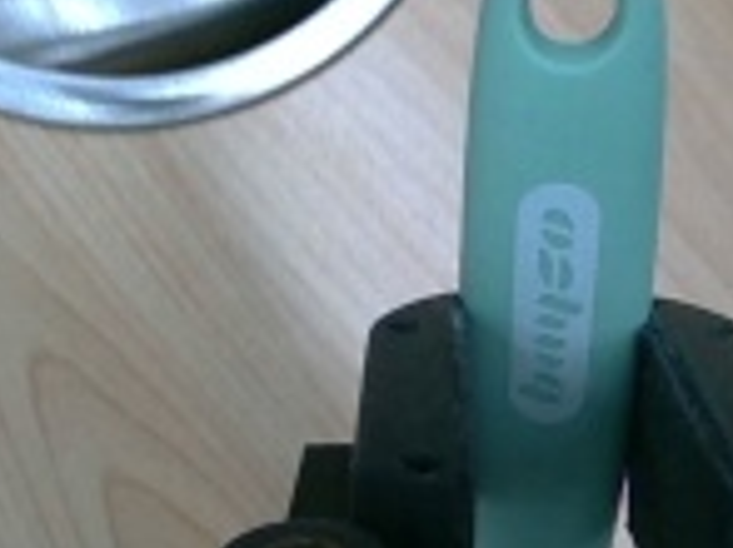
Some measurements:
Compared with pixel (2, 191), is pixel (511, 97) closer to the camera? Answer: Yes
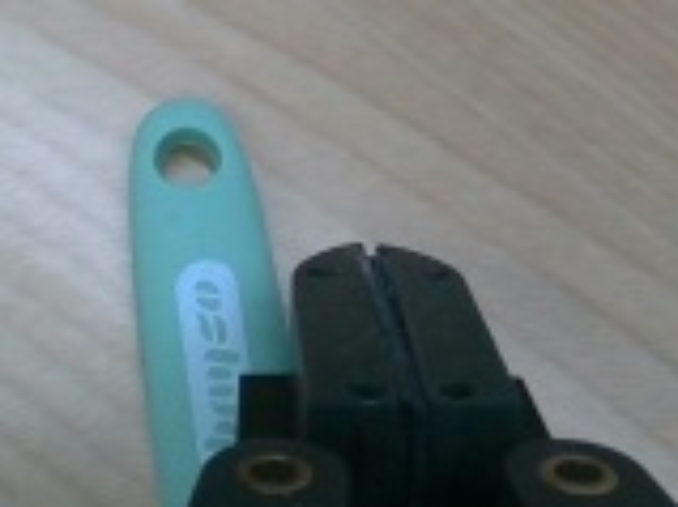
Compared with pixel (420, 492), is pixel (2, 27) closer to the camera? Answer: No
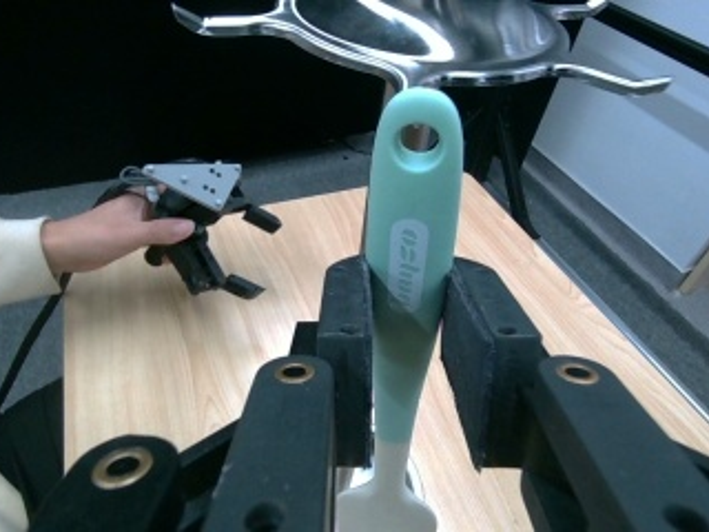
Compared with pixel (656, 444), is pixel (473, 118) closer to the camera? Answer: No
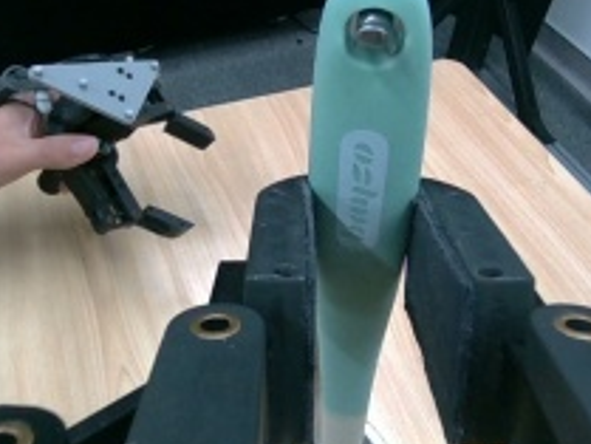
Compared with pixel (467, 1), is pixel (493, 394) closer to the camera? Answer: Yes
